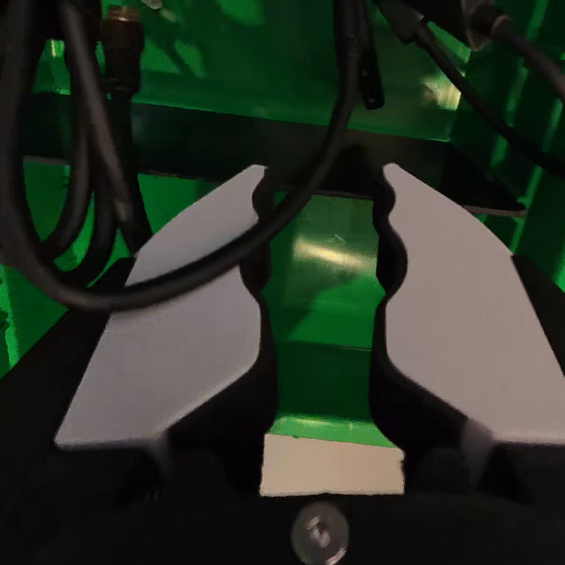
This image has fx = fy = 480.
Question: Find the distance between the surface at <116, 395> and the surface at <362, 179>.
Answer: approx 11.1cm

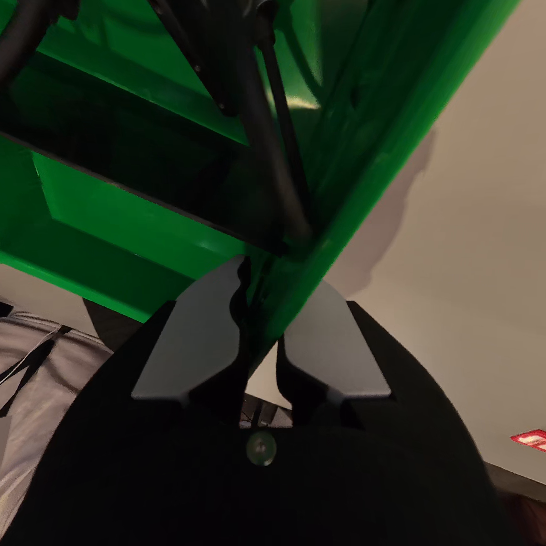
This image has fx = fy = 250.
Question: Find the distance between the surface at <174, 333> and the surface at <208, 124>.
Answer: approx 11.0cm

